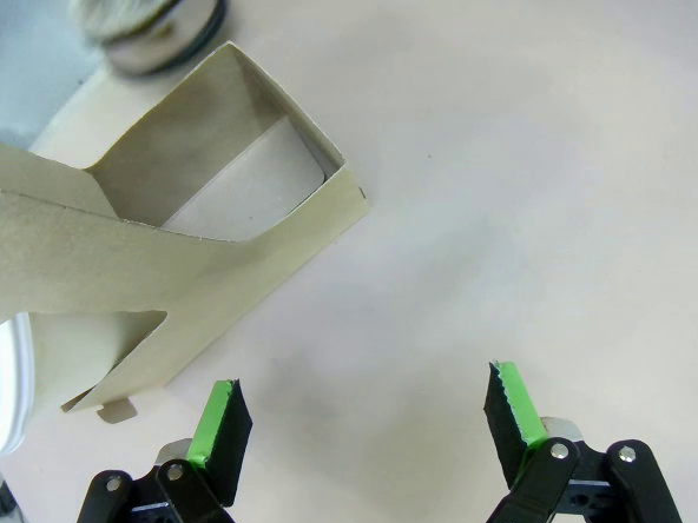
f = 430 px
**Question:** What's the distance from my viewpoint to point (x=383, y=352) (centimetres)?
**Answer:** It's about 23.8 cm away.

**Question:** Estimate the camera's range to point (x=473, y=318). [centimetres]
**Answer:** Maybe 23.2 cm.

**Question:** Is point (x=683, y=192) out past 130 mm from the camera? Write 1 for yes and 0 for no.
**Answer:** 1

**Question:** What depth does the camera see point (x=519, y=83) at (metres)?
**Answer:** Close to 0.240 m.

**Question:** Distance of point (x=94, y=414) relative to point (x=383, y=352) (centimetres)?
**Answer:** Approximately 22.3 cm.

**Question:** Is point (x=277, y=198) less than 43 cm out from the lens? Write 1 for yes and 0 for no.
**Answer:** 1

